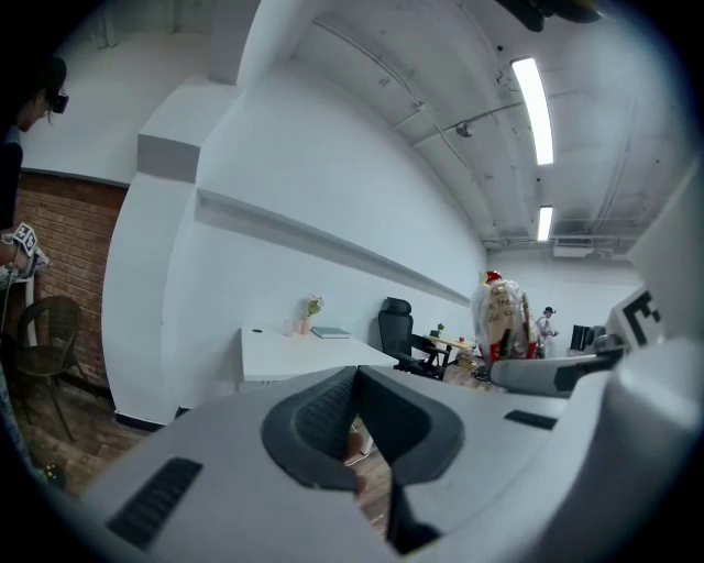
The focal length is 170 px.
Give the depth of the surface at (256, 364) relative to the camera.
54.3 cm
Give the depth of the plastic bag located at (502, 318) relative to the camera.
14.1 cm
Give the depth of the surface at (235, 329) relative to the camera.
92.0 cm
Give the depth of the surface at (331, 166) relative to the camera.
112.1 cm
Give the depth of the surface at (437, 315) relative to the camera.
246.2 cm
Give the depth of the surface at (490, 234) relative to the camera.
336.7 cm
